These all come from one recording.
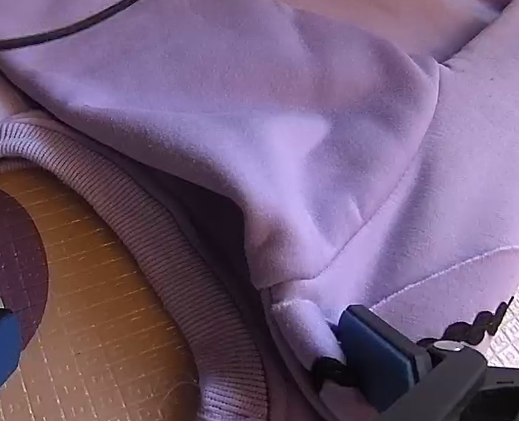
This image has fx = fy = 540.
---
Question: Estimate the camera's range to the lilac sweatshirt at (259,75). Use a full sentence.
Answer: The lilac sweatshirt at (259,75) sits 24.0 cm from the camera.

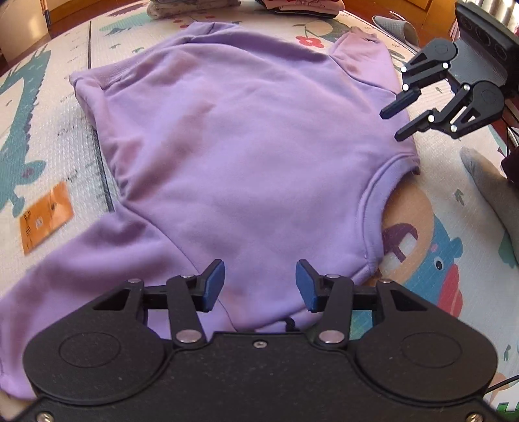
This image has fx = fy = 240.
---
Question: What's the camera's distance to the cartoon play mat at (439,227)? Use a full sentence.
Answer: The cartoon play mat at (439,227) is at a depth of 23.4 cm.

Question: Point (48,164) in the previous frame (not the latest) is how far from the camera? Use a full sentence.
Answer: Point (48,164) in the previous frame (not the latest) has a depth from the camera of 20.5 cm.

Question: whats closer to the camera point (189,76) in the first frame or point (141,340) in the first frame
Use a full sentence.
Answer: Measured from the camera, the closer of point (189,76) in the first frame and point (141,340) in the first frame is point (141,340) in the first frame.

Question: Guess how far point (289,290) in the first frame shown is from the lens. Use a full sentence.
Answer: The range from the camera to point (289,290) in the first frame shown is 16.6 cm.

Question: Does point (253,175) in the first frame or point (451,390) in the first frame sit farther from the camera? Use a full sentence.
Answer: Between point (253,175) in the first frame and point (451,390) in the first frame, the object deeper in the scene is point (253,175) in the first frame.

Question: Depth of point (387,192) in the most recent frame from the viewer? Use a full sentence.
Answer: From where the picture was taken, point (387,192) in the most recent frame is about 22.8 cm away.

